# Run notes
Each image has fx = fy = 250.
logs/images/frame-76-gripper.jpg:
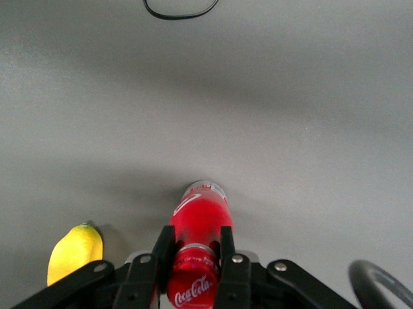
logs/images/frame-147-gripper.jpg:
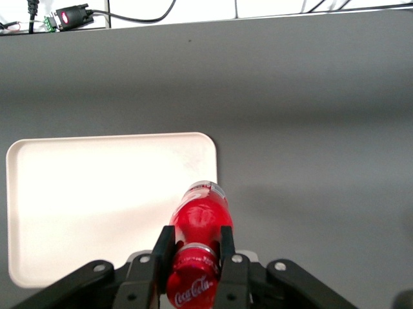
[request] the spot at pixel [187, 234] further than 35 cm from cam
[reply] no
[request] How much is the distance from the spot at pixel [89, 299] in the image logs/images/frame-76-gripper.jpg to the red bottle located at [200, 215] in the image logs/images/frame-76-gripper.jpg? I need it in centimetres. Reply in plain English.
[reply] Just about 8.3 cm.
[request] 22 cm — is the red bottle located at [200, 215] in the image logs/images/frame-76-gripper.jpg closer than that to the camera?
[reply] yes
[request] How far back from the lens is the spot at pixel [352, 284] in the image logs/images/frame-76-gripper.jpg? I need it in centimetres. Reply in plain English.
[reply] Around 31.4 cm.
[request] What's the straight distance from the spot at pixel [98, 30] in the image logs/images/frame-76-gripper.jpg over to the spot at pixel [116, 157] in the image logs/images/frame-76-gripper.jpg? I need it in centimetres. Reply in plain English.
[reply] Around 15.2 cm, point to point.
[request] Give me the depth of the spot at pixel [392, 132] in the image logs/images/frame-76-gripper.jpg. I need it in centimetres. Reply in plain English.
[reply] The spot at pixel [392, 132] in the image logs/images/frame-76-gripper.jpg sits about 30.6 cm away.
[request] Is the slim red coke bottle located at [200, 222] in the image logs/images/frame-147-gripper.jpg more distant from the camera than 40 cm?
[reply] no
